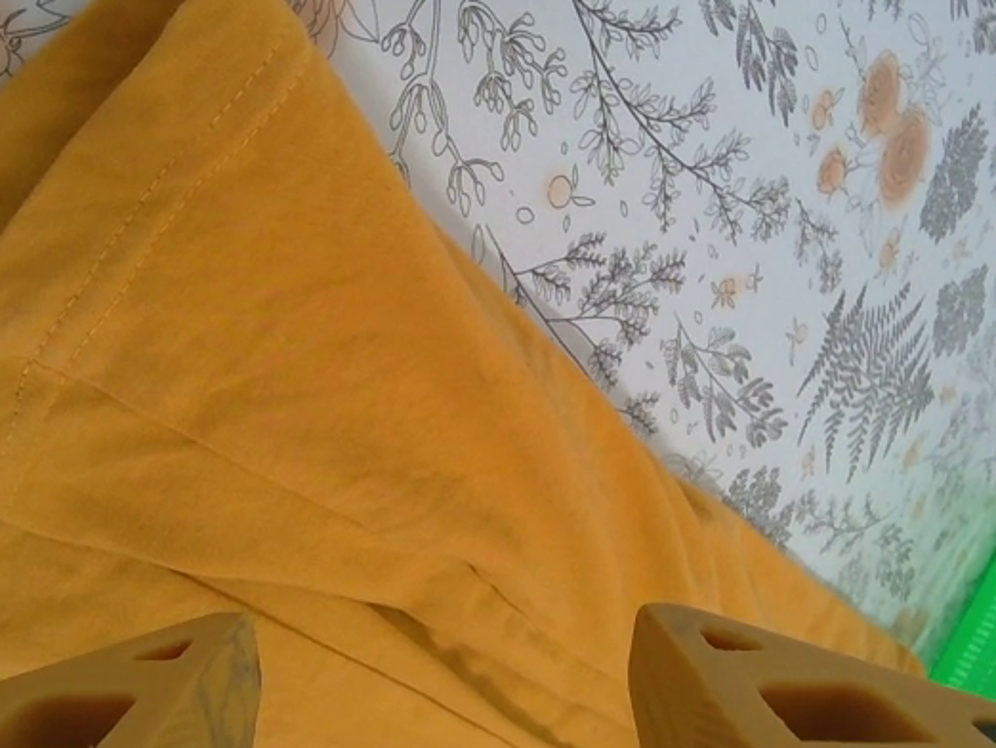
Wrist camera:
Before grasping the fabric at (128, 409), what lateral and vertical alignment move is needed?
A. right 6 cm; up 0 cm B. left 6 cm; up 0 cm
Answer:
B
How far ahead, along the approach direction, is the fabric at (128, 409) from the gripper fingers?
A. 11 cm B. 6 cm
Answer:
B
